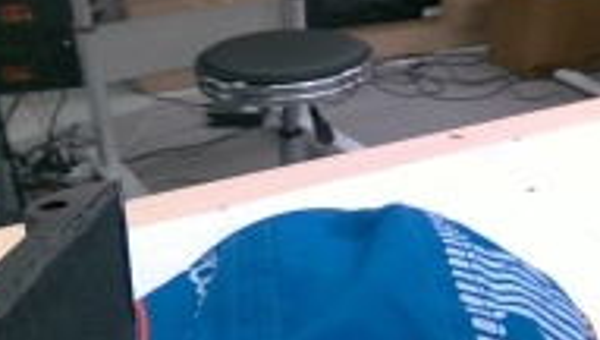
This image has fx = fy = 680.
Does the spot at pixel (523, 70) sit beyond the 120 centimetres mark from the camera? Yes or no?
Yes
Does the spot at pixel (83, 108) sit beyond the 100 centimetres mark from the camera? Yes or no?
Yes
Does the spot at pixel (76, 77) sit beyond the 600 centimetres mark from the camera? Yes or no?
No
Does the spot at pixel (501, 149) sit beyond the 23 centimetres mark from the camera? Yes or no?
Yes
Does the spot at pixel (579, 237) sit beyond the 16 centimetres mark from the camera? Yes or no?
Yes
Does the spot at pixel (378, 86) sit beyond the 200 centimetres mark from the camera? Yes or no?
Yes
